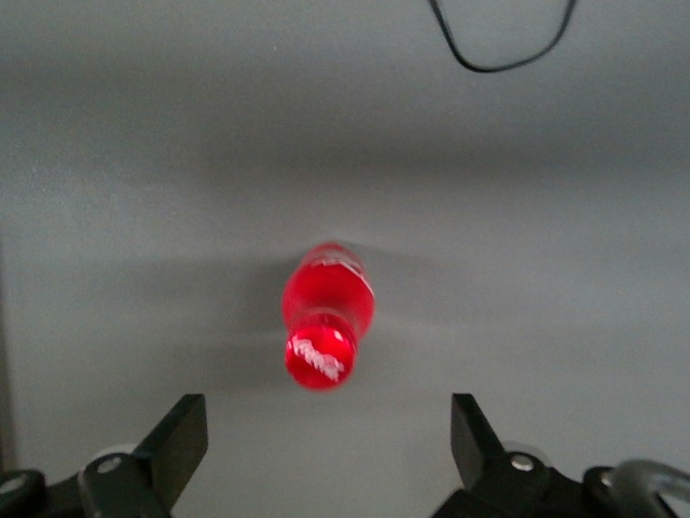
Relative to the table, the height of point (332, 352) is 15.3cm.
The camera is 32.4cm above the table.
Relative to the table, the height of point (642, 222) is 0.0cm.
